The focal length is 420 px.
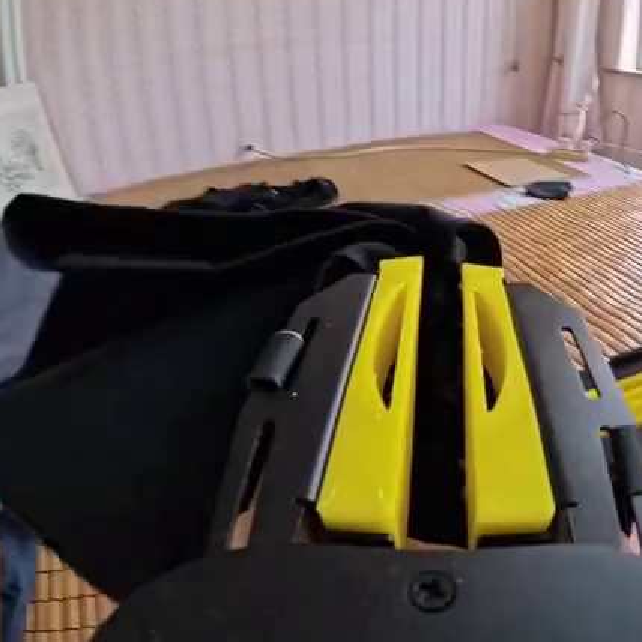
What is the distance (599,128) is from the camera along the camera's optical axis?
1.920m

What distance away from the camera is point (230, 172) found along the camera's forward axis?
193.9cm

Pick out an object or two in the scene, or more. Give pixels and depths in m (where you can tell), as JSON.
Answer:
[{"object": "black pants", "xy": [173, 366]}, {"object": "bed", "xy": [639, 245], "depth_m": 0.896}]

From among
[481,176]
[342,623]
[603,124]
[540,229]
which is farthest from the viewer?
[603,124]

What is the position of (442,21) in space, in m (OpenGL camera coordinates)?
(0.571, 1.618, -1.859)

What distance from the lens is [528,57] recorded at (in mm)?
2015

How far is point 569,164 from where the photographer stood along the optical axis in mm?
1493

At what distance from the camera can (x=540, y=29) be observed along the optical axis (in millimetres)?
1922

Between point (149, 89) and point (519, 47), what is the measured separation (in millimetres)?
2086

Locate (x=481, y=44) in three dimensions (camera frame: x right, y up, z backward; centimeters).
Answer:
(83.9, 158.1, -195.3)

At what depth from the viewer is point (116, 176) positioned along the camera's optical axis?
6.582ft

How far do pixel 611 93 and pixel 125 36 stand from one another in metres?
2.631

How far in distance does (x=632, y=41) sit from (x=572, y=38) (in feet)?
1.229

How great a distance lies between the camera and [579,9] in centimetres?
162.9

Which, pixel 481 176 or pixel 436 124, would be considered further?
pixel 436 124

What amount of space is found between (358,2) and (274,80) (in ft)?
1.932

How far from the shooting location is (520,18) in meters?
1.879

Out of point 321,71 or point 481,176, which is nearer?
point 481,176
